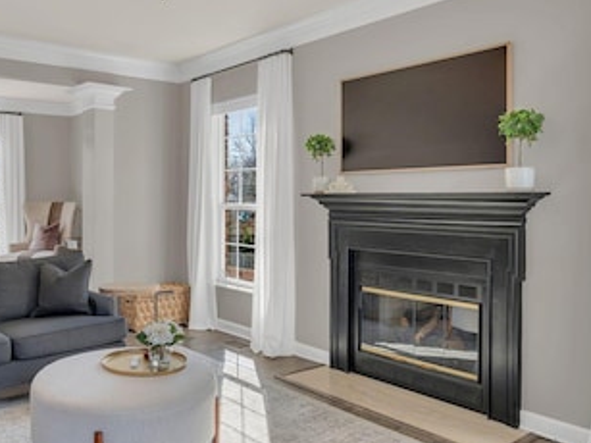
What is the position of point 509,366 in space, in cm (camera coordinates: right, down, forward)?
(121, 84, 359)

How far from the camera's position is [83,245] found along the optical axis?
5334mm

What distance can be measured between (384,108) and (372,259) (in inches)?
42.5

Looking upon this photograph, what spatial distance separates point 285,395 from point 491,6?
9.14ft

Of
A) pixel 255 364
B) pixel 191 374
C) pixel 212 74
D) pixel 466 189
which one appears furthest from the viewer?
pixel 212 74

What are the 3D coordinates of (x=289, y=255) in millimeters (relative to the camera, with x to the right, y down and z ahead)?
(-74, 279, 4834)

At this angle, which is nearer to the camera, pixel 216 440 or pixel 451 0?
pixel 216 440

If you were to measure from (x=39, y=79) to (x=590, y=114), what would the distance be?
4.28 metres

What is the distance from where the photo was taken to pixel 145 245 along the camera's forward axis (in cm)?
583

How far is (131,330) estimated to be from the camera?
5282mm

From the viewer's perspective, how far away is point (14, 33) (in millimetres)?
4471

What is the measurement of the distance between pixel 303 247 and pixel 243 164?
1160 millimetres

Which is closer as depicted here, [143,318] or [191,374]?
[191,374]

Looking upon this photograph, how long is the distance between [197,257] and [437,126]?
281 cm

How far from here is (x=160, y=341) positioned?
2873 mm

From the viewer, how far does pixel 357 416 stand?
3.63m

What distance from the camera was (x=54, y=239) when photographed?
679 cm

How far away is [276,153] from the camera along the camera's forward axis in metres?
4.82

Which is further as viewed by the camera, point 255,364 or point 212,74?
point 212,74

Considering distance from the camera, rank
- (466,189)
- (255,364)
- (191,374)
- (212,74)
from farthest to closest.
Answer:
(212,74), (255,364), (466,189), (191,374)

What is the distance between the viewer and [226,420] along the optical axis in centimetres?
343

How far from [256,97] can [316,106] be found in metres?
0.72

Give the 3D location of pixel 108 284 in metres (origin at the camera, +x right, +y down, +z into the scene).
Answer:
(-1.86, 0.62, 5.44)
